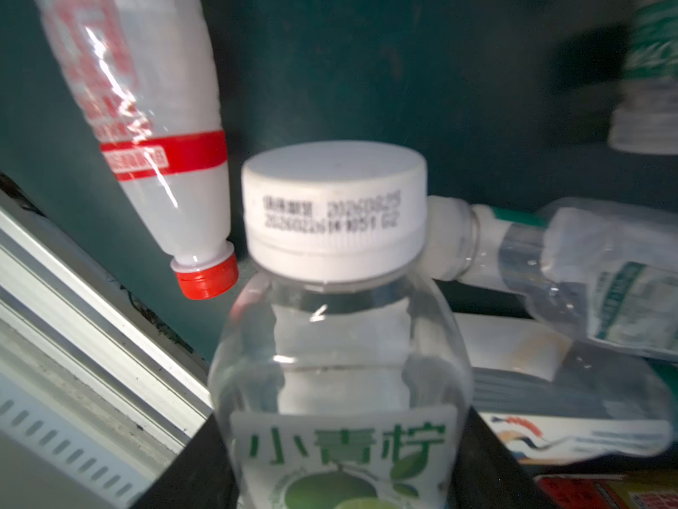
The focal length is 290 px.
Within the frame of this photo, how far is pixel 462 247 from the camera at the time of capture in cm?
13.8

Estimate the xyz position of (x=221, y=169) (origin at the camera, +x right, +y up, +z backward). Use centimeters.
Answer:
(-5.4, 3.7, -12.8)

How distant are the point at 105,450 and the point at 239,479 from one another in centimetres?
23.0

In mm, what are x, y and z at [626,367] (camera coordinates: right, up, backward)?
(159, -58, -164)

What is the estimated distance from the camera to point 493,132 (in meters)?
0.156

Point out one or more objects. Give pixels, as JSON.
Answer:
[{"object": "green lime label", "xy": [343, 462]}]

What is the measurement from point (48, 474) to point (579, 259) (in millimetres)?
373

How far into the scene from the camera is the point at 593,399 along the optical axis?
0.143 metres

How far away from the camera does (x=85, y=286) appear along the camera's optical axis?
17.7cm

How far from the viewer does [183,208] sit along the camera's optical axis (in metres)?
0.122

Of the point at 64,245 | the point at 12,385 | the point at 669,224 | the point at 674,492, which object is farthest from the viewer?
the point at 674,492

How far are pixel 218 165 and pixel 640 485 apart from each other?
36.1 centimetres

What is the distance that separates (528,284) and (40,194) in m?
0.273

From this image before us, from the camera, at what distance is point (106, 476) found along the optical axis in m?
0.225

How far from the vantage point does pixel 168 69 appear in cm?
10.0

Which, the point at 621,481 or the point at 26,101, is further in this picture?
the point at 621,481

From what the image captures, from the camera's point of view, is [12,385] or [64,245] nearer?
[64,245]

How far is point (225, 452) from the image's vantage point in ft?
0.245
